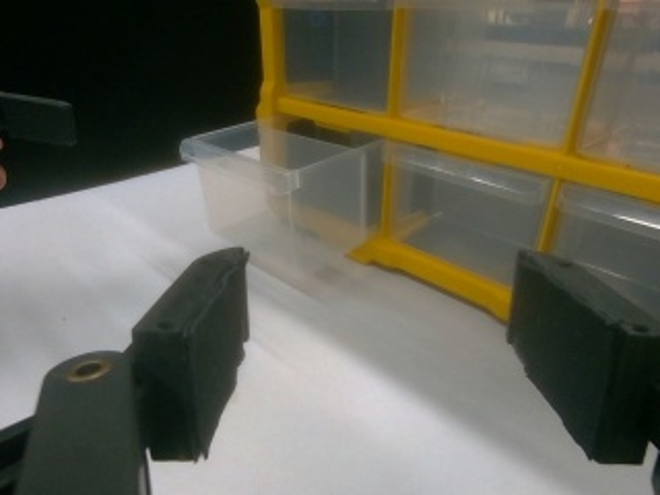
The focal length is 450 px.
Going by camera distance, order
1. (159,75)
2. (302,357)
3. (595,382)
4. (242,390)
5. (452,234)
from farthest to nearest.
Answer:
1. (159,75)
2. (452,234)
3. (302,357)
4. (242,390)
5. (595,382)

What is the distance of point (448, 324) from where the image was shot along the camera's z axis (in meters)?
0.307

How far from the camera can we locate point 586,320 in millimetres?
73

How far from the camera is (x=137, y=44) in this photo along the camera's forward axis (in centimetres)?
52.6

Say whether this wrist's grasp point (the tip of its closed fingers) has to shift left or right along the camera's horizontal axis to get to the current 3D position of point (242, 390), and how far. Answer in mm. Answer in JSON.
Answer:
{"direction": "left", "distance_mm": 60}

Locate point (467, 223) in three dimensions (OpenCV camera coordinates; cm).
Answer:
(9.5, -1.6, 30.8)

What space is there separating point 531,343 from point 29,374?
0.287 m

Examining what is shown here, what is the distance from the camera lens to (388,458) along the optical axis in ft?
0.715

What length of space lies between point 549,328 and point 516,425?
0.179 m

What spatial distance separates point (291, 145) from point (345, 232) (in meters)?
0.089

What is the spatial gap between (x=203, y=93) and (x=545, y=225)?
0.491m

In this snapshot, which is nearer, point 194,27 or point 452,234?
point 452,234

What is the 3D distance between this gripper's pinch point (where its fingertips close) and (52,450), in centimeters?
7.6

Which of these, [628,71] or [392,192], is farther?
[392,192]

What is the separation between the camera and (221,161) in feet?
0.997

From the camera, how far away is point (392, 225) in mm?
353

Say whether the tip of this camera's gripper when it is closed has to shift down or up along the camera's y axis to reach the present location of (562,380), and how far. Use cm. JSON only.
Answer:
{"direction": "down", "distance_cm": 1.8}

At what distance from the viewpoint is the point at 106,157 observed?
54.1 cm

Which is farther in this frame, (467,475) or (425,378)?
(425,378)

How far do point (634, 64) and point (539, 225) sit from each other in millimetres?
97

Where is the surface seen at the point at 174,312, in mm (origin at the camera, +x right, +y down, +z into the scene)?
(-25, 11, 73)

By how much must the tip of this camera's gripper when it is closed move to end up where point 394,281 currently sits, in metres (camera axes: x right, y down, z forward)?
(0.041, 0.020, 0.241)

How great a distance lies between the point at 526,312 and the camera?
0.300 feet

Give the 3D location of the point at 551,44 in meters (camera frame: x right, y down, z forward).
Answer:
(0.118, -0.108, 0.235)

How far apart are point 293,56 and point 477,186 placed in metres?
0.197

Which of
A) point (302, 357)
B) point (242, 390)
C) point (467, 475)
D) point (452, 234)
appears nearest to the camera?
point (467, 475)

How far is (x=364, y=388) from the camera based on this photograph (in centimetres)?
25.7
